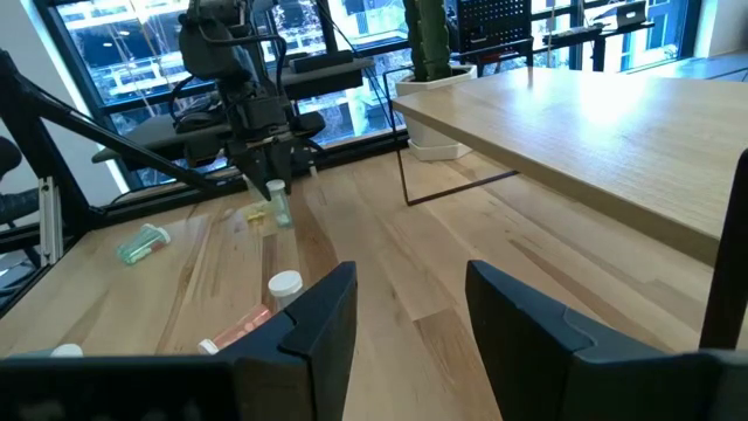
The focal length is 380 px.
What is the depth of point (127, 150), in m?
0.658
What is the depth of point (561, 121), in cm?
26.9
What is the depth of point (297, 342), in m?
0.062
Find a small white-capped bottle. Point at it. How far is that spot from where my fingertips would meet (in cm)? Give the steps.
Where the fingertips would meet: at (418, 276), depth ≈ 10.9 cm
Small white-capped bottle: at (278, 205), depth ≈ 52.9 cm
Ahead = object depth - fingertip depth = 52.9 - 10.9 = 42.0 cm
Right of the fingertips ≈ -15.4 cm
Down from the fingertips ≈ -2.7 cm
Distance = √(ahead² + right² + down²) = √(42.0² + (-15.4)² + (-2.7)²) = 44.8 cm
